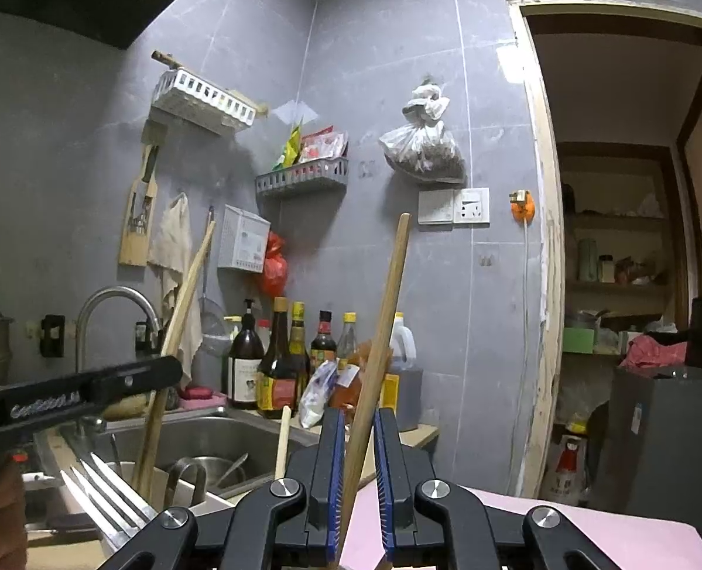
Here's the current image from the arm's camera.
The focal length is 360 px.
| camera range gap the surface at (188, 152) over the surface at (252, 522) | 74 cm |
| the surface at (562, 167) camera range | 181 cm |
| camera-nearest of the surface at (423, 189) and the surface at (500, 423) | the surface at (500, 423) |
| the surface at (562, 167) ↔ the surface at (252, 522) distance | 230 cm |
| camera range to the surface at (439, 343) | 77 cm |
| the surface at (125, 166) depth estimate | 65 cm |
| distance between the surface at (125, 166) and the surface at (423, 189) | 69 cm |
| Euclidean the surface at (439, 343)–the surface at (188, 152) | 76 cm |
